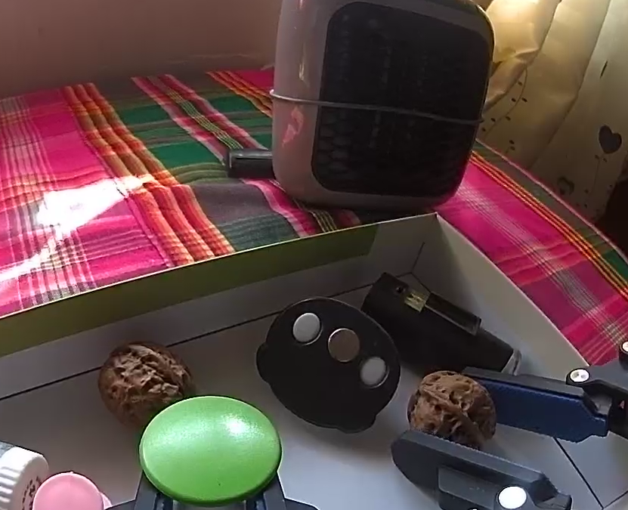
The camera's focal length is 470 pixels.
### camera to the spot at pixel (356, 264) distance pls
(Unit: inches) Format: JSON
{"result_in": 7.6}

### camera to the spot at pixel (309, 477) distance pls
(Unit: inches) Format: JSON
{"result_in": 5.1}

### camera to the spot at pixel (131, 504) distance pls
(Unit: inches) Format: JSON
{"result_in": 3.2}

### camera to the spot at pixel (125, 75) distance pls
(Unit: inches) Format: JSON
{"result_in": 16.1}

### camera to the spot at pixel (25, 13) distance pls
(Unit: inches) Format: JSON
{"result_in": 13.0}

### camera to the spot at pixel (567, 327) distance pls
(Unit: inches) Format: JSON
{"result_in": 9.2}

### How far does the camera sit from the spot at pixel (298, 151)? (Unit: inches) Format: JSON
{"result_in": 8.9}

